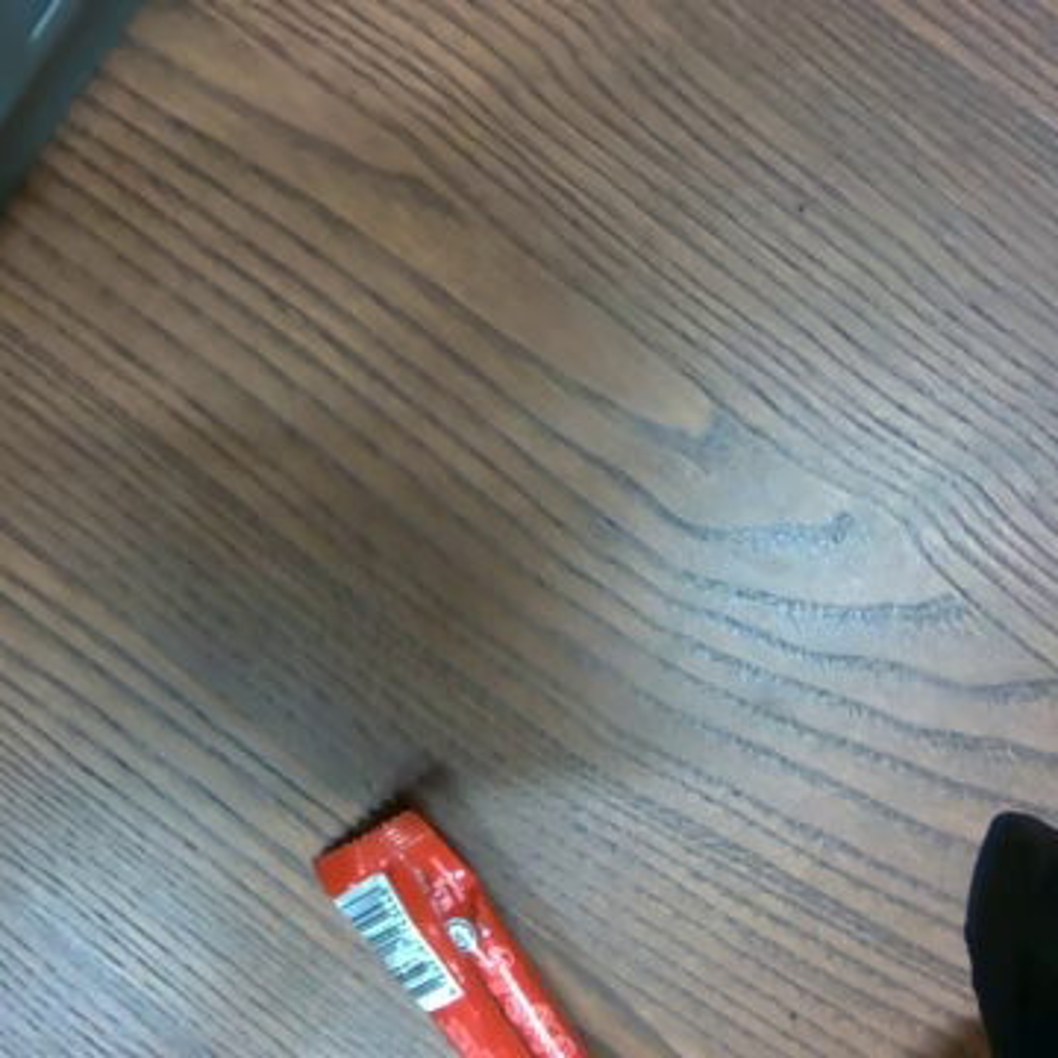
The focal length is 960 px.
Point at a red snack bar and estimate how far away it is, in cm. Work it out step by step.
Position in the image: (404, 886)
Opposite edges: (410, 990), (499, 918)
Apparent span = sqrt((499 - 410)^2 + (990 - 918)^2) = 114 px
Real span: about 2.7 cm
Distance from the camera = focal length * real span / apparent span = 960 * 2.7 / 114 = 22.7 cm
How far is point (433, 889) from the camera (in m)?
0.214
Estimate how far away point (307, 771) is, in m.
0.224
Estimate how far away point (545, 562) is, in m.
0.217
